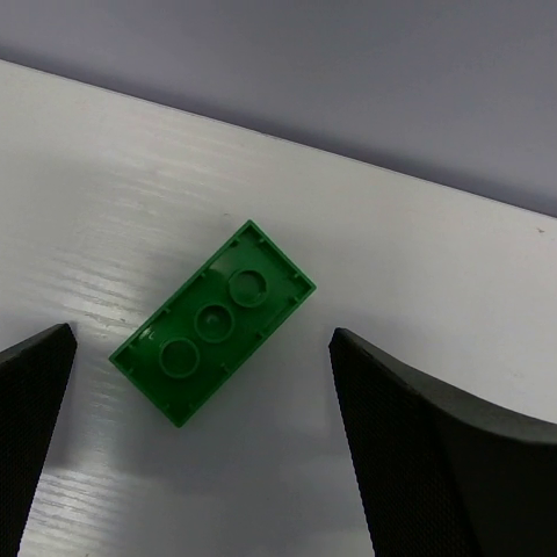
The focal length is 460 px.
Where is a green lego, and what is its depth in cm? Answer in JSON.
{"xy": [244, 293], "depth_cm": 14.9}
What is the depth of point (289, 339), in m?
0.155
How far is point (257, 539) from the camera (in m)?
0.152
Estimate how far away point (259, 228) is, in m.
0.148
